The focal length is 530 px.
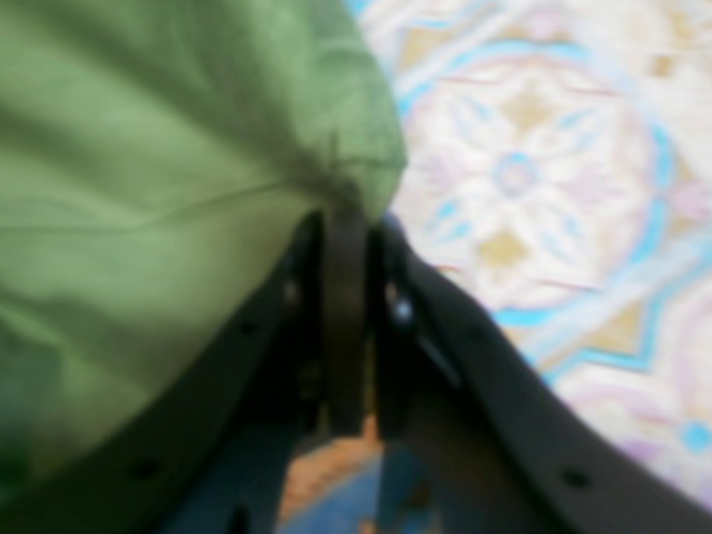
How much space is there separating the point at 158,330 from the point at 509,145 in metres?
0.119

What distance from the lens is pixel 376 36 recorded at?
0.174m

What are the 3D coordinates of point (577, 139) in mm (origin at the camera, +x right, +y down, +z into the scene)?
(66, -38, 159)

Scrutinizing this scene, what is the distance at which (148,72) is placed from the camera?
16.4cm

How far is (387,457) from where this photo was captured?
151mm

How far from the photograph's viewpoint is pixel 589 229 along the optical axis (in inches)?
6.08

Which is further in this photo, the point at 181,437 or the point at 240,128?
the point at 240,128

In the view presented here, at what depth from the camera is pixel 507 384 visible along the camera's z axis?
0.071 m

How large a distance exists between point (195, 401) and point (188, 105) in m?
0.119

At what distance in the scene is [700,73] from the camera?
0.157 metres

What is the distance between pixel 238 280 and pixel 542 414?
0.352 ft

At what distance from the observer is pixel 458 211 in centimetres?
16.1

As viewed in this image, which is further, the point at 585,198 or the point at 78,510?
the point at 585,198

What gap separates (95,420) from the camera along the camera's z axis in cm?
15.4

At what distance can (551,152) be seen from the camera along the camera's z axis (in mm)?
160

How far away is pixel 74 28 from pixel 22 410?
0.120 metres

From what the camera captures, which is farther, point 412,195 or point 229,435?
point 412,195

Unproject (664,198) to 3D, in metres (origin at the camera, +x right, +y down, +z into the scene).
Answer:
(0.089, -0.020, 0.153)

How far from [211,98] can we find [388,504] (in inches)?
5.11

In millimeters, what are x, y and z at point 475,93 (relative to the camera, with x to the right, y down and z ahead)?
(37, -54, 166)

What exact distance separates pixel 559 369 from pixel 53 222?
157mm
